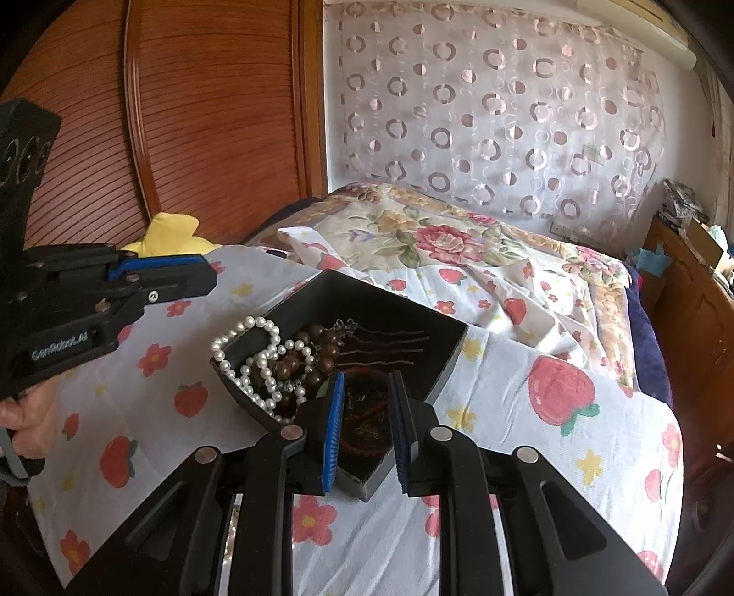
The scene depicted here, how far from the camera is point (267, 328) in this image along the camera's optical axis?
199mm

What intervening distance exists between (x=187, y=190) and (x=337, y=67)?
1.647 m

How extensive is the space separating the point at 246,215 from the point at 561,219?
1.843m

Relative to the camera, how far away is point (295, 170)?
1.112 m

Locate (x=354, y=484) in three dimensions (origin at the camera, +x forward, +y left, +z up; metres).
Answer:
(0.119, 0.005, -0.085)

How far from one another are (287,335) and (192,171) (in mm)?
801

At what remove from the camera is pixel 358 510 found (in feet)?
0.476

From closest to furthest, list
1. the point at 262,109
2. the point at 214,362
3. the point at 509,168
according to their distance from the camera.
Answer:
the point at 214,362 < the point at 262,109 < the point at 509,168

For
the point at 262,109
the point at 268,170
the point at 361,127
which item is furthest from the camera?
the point at 361,127

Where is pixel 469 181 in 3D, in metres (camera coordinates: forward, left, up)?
(1.672, -0.698, 0.854)

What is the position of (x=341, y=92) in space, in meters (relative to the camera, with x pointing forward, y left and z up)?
(1.626, 0.175, 1.592)

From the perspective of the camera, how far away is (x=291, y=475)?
65mm

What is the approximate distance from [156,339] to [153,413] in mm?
99

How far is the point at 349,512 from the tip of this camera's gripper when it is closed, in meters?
0.093

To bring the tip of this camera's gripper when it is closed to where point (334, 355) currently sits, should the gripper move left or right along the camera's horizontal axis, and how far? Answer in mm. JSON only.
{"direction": "left", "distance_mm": 25}

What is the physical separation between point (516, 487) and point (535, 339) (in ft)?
1.952

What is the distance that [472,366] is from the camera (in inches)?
9.04

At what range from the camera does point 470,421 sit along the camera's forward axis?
0.191 metres

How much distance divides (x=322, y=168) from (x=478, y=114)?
1.244 meters

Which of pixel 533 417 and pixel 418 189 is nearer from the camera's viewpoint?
pixel 533 417

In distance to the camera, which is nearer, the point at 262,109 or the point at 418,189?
the point at 262,109

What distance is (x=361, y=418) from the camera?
0.592 feet

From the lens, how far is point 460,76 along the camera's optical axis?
48.85 inches

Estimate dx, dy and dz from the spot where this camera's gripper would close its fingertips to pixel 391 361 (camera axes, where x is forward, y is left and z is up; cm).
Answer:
(8.0, -1.8, -0.3)

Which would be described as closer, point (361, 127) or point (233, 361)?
point (233, 361)

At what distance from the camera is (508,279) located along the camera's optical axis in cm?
76.7

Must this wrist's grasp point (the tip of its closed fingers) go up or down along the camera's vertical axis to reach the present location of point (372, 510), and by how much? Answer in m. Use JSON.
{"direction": "down", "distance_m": 0.090}
